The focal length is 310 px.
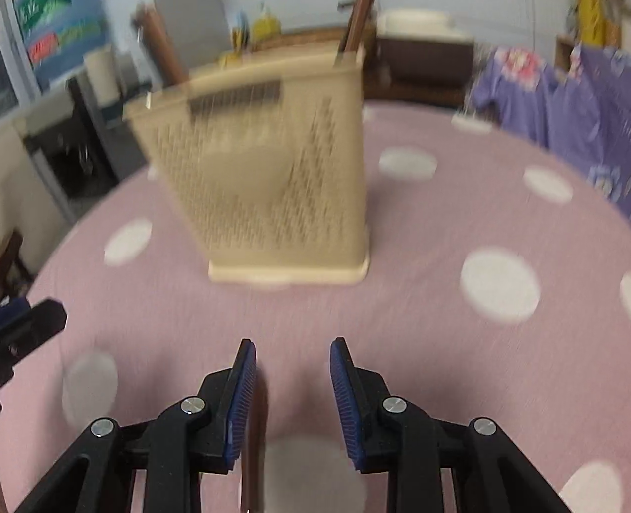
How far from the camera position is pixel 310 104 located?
0.137m

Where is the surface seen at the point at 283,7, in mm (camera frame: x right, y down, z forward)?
(-98, -935, 865)

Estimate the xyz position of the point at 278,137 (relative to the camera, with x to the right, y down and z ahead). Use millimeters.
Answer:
(-19, -63, 153)

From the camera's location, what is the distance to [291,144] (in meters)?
0.155

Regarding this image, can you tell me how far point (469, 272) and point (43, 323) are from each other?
0.928ft

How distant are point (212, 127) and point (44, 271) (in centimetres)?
37.5

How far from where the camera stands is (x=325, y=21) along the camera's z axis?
2.900ft

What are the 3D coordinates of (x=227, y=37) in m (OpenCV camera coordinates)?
(-0.328, -0.872, 0.947)

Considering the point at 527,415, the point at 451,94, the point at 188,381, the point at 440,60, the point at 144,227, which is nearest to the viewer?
the point at 527,415

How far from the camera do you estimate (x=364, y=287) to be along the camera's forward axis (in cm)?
22.6

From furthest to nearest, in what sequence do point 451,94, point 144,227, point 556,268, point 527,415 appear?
point 451,94 > point 144,227 > point 556,268 > point 527,415

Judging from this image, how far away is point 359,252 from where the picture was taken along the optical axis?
219 mm

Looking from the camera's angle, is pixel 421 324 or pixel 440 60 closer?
pixel 421 324

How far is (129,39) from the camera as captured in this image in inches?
26.00

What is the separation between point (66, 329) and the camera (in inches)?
9.02

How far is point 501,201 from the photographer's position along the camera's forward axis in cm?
27.9

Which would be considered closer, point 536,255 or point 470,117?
point 536,255

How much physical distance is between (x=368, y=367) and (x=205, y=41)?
1141 mm

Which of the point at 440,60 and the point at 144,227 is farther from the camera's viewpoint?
the point at 440,60

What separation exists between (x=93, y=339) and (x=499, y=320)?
0.335 meters

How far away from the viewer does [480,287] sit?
0.210 m

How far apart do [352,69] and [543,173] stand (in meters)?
0.341

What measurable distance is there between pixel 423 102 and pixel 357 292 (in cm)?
61.4
